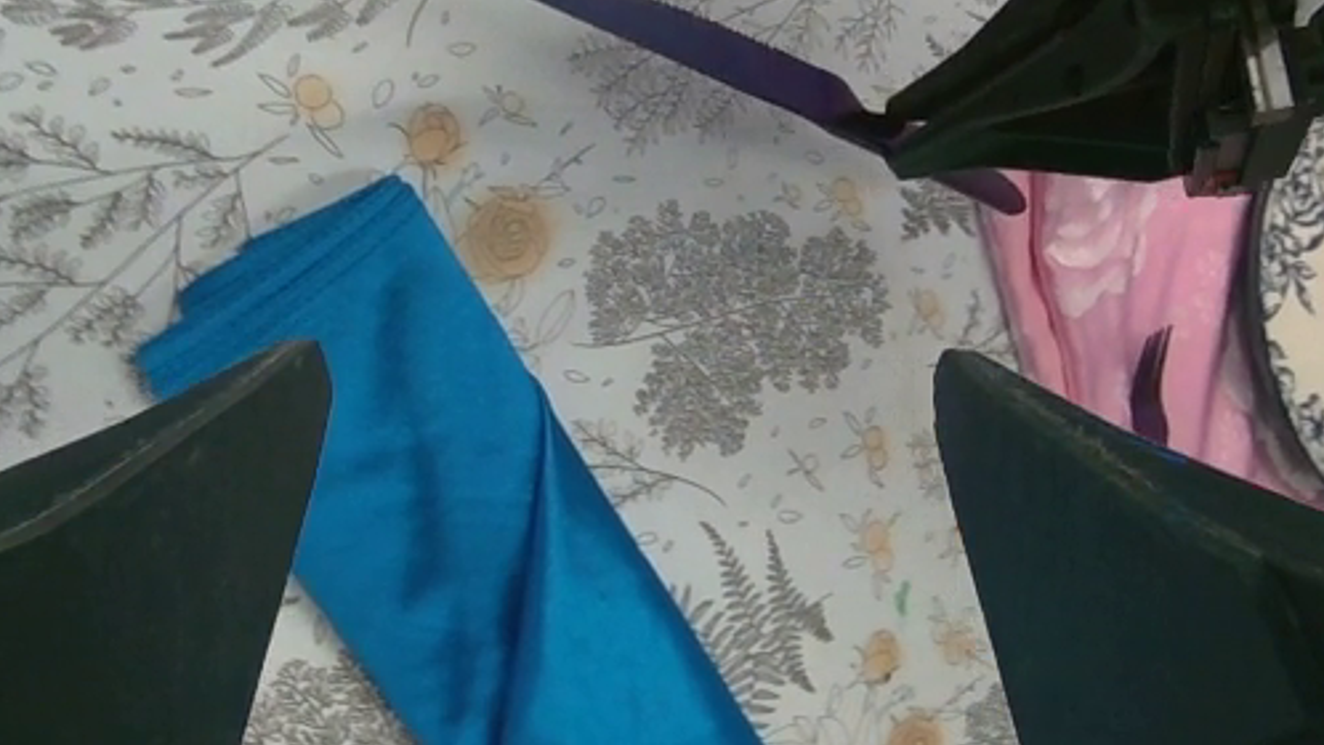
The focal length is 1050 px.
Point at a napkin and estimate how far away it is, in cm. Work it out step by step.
Location: (471, 565)
Edges: (357, 657), (602, 494)
Span in the image = √((602 - 357)² + (657 - 494)²) = 294 px
Physical span ≈ 8.5 cm
Distance = focal length · physical span / span in the image = 1050 · 8.5 / 294 = 30.4 cm
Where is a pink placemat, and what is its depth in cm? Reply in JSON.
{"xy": [1109, 262], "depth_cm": 46.3}
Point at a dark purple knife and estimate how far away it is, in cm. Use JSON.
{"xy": [782, 81], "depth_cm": 29.1}
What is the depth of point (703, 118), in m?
0.378
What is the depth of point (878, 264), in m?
0.410
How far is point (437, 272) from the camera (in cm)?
30.7
